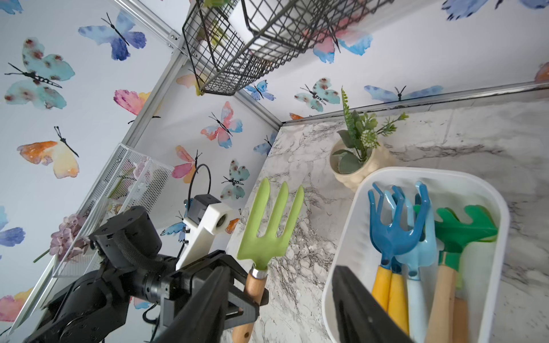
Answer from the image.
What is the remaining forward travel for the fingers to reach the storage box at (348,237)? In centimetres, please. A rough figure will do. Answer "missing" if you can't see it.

17 centimeters

